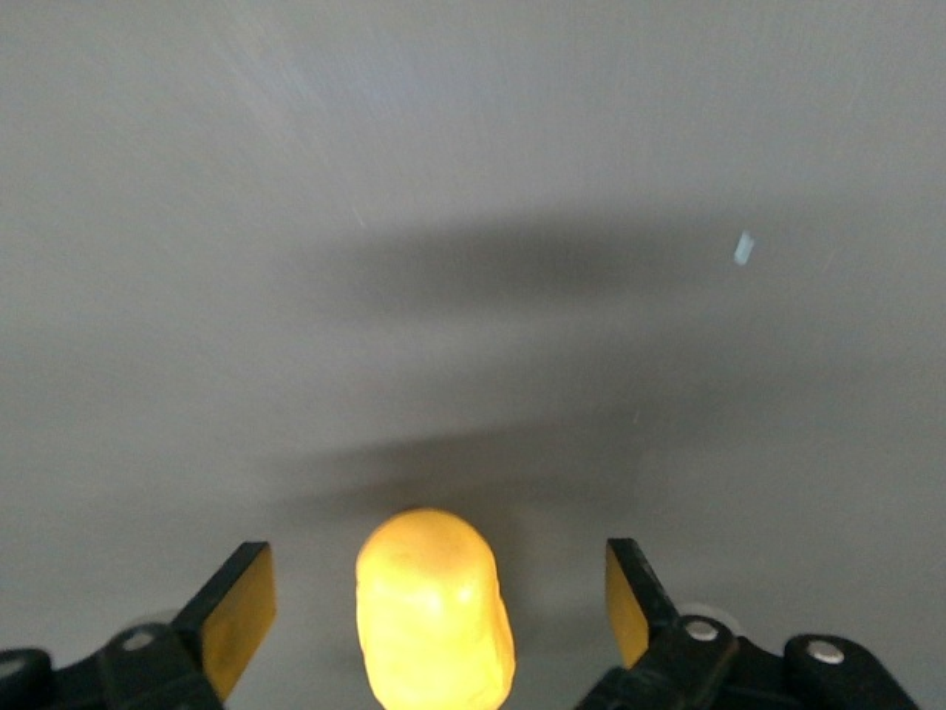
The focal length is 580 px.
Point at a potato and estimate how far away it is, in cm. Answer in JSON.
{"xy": [433, 611], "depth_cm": 19.6}
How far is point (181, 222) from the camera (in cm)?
19.5
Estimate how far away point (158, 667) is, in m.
0.096
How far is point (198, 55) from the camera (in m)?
0.180
